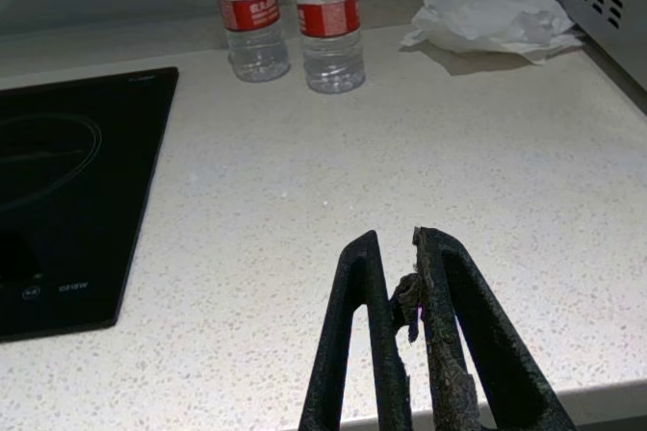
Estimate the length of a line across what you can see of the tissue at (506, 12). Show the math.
Physical span ≈ 17.3 cm
Edge pixels: (423, 1), (572, 22)
Span in pixels = √((572 - 423)² + (22 - 1)²) = 150 px
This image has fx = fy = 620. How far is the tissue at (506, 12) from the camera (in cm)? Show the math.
Depth = focal length × physical span / span in pixels = 620 × 17.3 / 150 = 71.5 cm
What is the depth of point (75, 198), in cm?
54.3
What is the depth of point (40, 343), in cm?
42.2
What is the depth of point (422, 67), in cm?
69.3
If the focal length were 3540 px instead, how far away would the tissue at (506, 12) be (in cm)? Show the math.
Depth = focal length × physical span / span in pixels = 3540 × 17.3 / 150 = 408.3 cm
